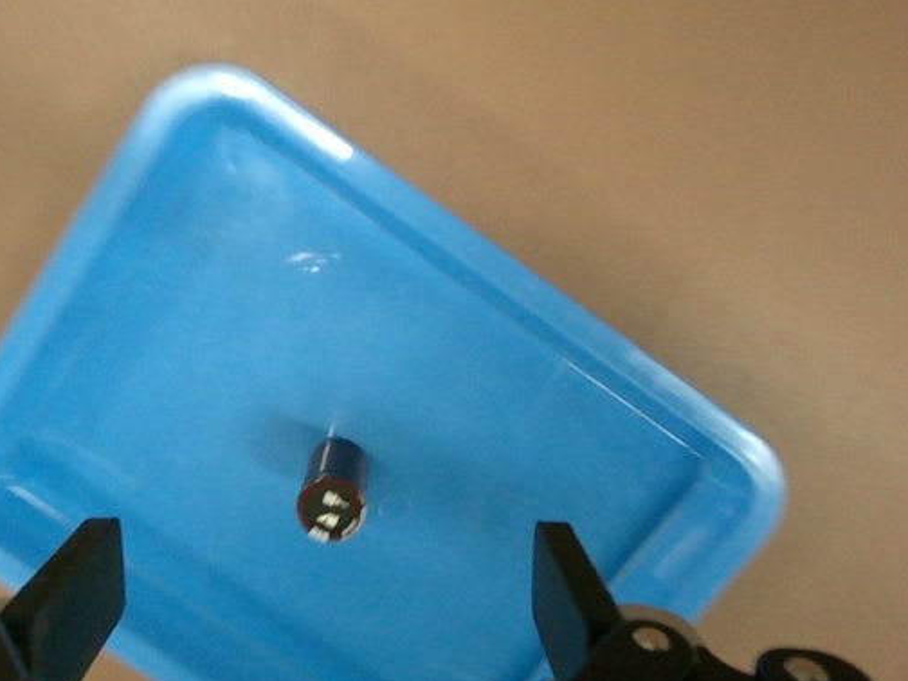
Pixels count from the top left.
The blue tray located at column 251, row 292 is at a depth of 32.9 centimetres.
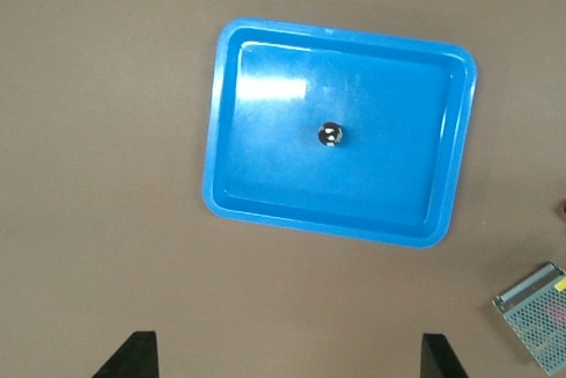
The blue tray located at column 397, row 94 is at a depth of 59.9 centimetres.
